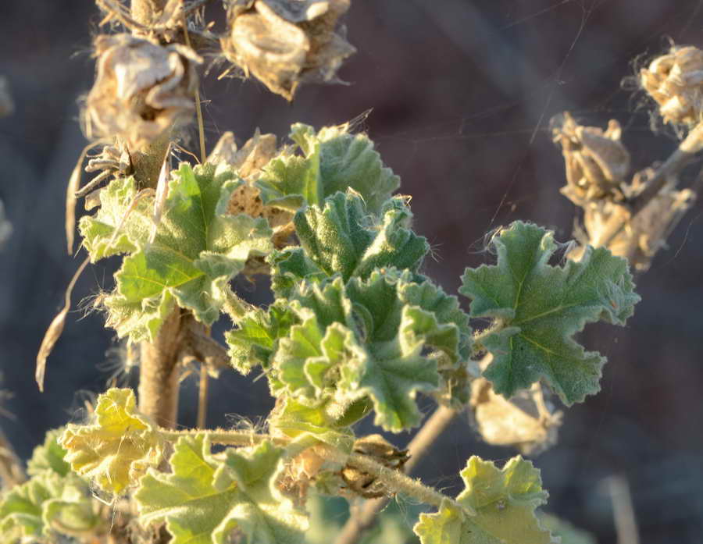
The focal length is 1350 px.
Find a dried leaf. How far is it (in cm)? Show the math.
Pixel: (56, 328)
Opposite edges: (39, 389), (87, 257)
Size in pixels = √((87 − 39)² + (389 − 257)²) = 140 px
Real size ≈ 2.1 cm
Distance = focal length × real size ÷ size in pixels = 1350 × 2.1 ÷ 140 = 20.2 cm
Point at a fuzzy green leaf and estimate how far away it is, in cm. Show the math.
Pixel: (545, 311)
Opposite edges: (536, 226), (565, 403)
Size in pixels = √((565 − 536)² + (403 − 226)²) = 179 px
Real size ≈ 2.7 cm
Distance = focal length × real size ÷ size in pixels = 1350 × 2.7 ÷ 179 = 20.4 cm
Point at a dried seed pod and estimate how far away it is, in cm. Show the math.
Pixel: (140, 89)
Opposite edges: (87, 131), (191, 50)
Size in pixels = √((191 − 87)² + (131 − 50)²) = 132 px
Real size ≈ 1.6 cm
Distance = focal length × real size ÷ size in pixels = 1350 × 1.6 ÷ 132 = 16.4 cm
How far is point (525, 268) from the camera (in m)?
0.21
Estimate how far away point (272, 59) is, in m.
0.18
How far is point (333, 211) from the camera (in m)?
0.20
